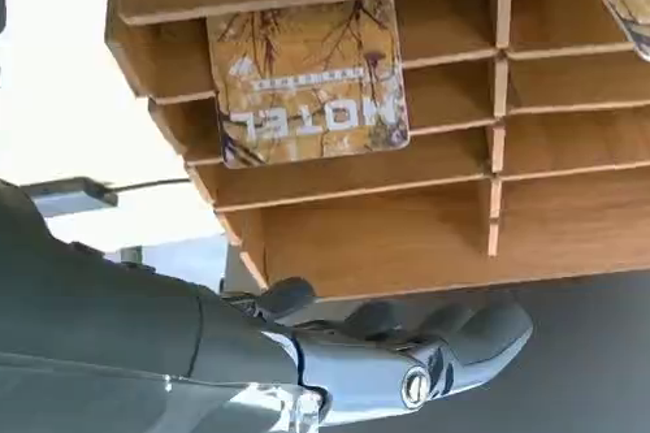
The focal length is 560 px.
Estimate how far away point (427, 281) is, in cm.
24.3
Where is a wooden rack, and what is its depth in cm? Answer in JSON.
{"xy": [584, 164], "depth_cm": 19.4}
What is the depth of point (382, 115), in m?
0.16
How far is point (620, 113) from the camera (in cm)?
19.9
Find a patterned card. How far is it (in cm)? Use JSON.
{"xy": [304, 60], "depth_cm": 15.7}
